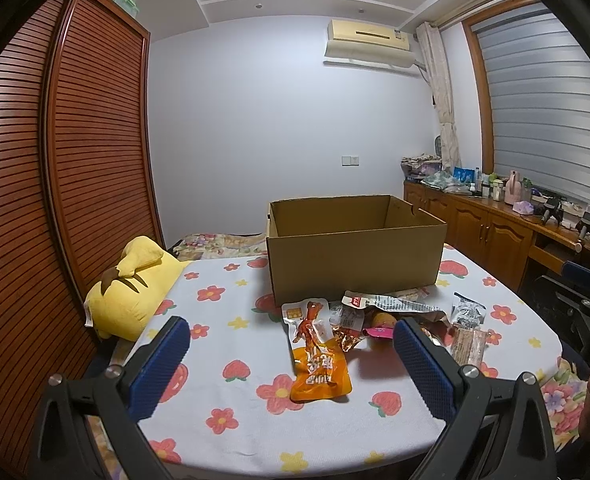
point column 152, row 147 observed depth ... 76.2in
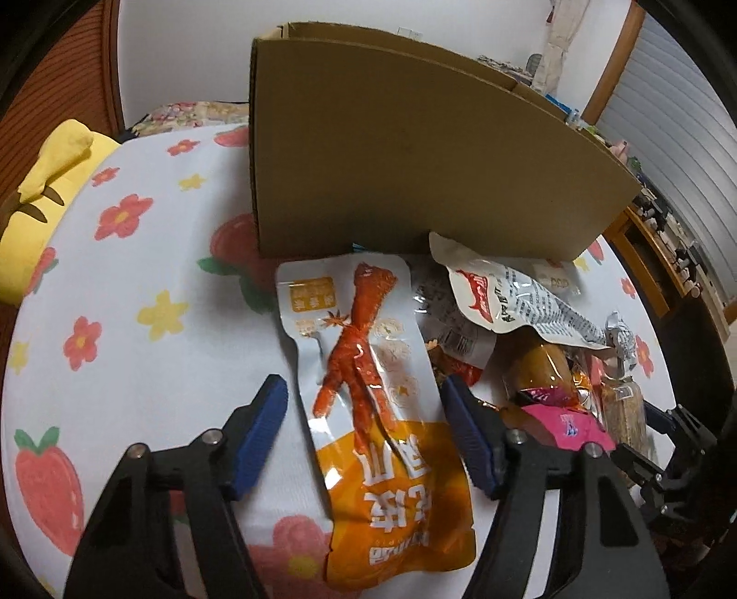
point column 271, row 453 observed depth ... 4.2in
